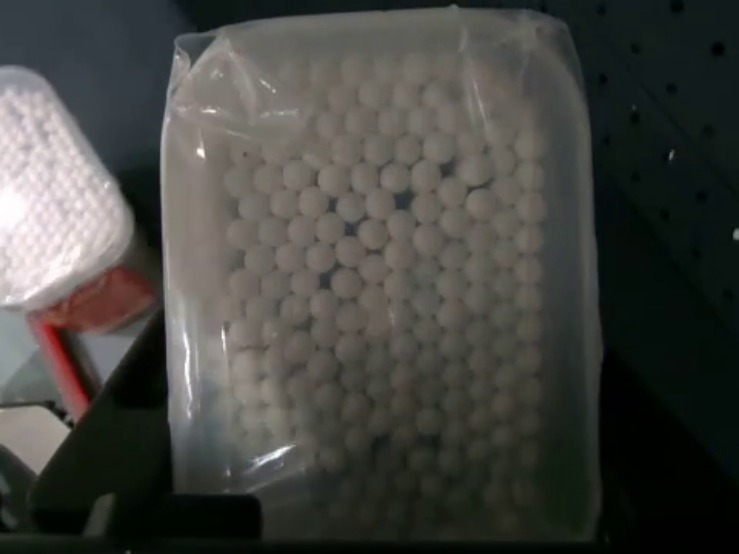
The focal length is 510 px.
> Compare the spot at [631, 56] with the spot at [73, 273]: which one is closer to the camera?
the spot at [73, 273]
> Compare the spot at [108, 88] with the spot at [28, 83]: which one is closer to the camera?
the spot at [28, 83]
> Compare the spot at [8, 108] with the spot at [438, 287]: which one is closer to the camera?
the spot at [438, 287]
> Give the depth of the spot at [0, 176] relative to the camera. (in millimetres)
169 mm
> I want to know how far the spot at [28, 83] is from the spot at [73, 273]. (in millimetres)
76 mm
